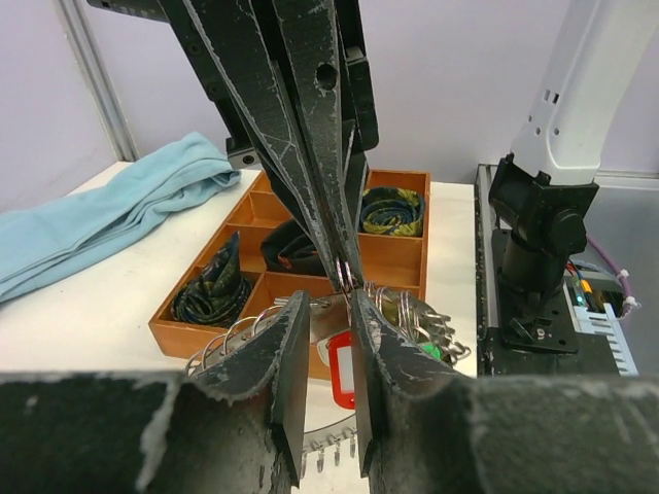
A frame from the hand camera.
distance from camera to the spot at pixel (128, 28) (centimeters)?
~70.4 centimetres

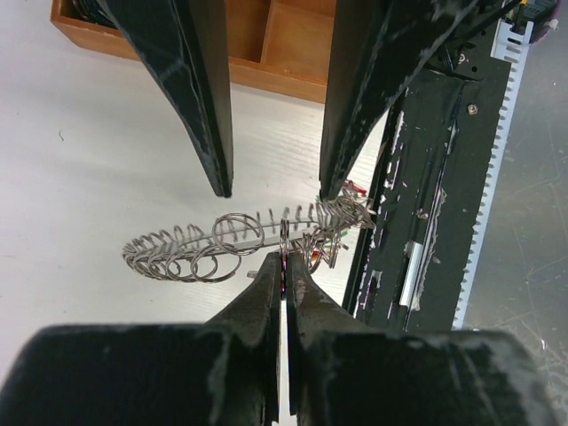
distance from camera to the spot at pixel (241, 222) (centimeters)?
~34.7 centimetres

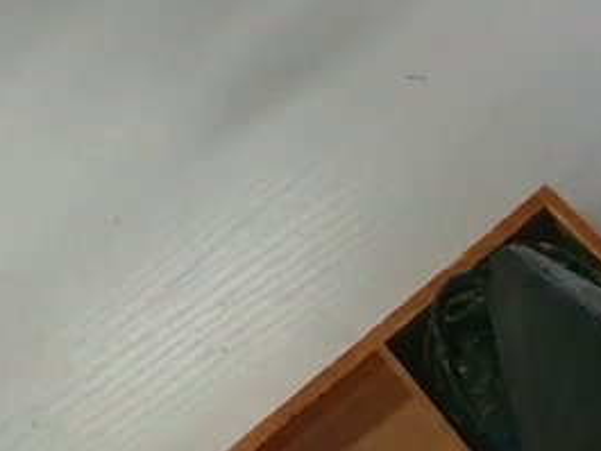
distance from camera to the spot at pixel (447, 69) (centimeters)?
~40.8 centimetres

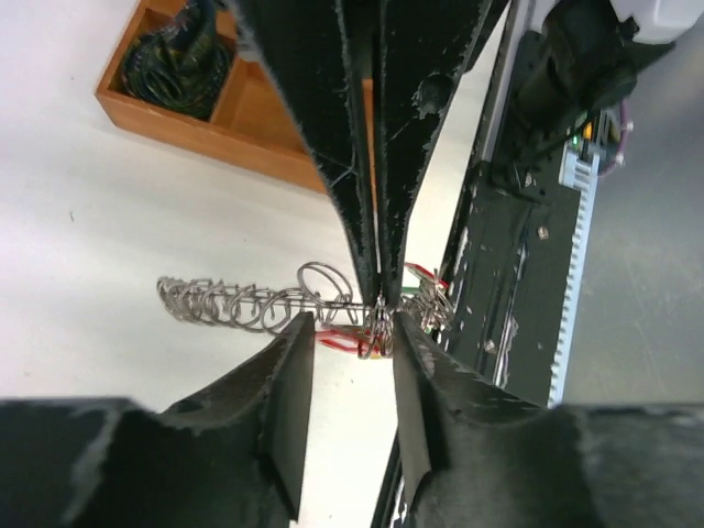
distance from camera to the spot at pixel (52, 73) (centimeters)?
~36.5 centimetres

